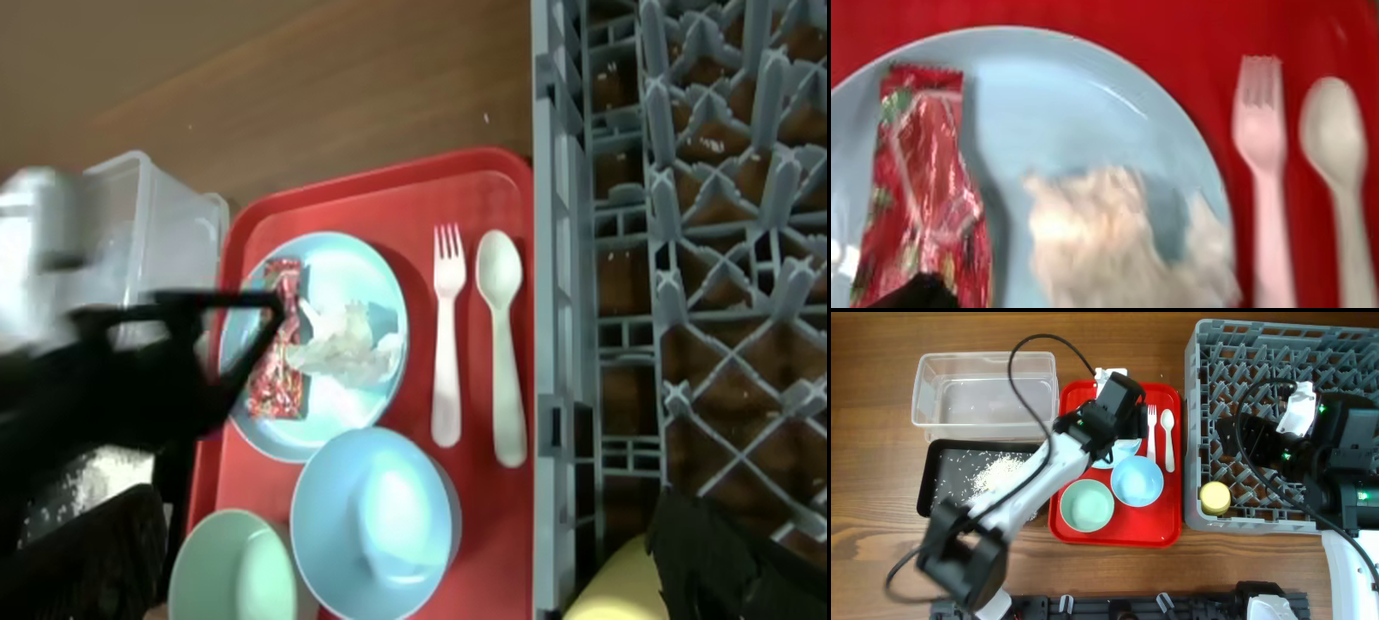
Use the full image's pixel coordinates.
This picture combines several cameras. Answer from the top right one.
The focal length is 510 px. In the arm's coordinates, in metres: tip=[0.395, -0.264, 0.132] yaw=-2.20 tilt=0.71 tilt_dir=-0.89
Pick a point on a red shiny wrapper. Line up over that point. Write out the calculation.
Red shiny wrapper: pixel (921, 205)
Going straight down, the gripper lands at: (1106, 263)
Offset right in the image ≈ -0.074 m
Offset up in the image ≈ 0.022 m
Image right, in the arm's axes = (cos(yaw), sin(yaw)) = (cos(-2.20), sin(-2.20)) = (-0.589, -0.808)
Image up, in the arm's axes = (-sin(yaw), cos(yaw)) = (0.808, -0.589)
Move = offset right × image right + offset up × image up = -0.074 × (-0.589, -0.808) + 0.022 × (0.808, -0.589) = (0.061, 0.047) m
New position = tip + move = (0.395, -0.264) + (0.061, 0.047) = (0.456, -0.217) m
Distance to move = √(0.061² + 0.047²) = 0.077 m
Lined up before the move (within 0.02 m)? 0.077 ≥ 0.02, so no
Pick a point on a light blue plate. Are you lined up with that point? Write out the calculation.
Light blue plate: pixel (1081, 136)
Going straight down, the gripper lands at: (1106, 263)
Offset right in the image ≈ -0.013 m
Offset up in the image ≈ 0.056 m
Image right, in the arm's axes = (cos(yaw), sin(yaw)) = (cos(-2.20), sin(-2.20)) = (-0.589, -0.808)
Image up, in the arm's axes = (-sin(yaw), cos(yaw)) = (0.808, -0.589)
Move = offset right × image right + offset up × image up = -0.013 × (-0.589, -0.808) + 0.056 × (0.808, -0.589) = (0.053, -0.022) m
New position = tip + move = (0.395, -0.264) + (0.053, -0.022) = (0.448, -0.286) m
Distance to move = √(0.053² + (-0.022)²) = 0.057 m
Lined up (within 0.02 m)? 0.057 ≥ 0.02, so no
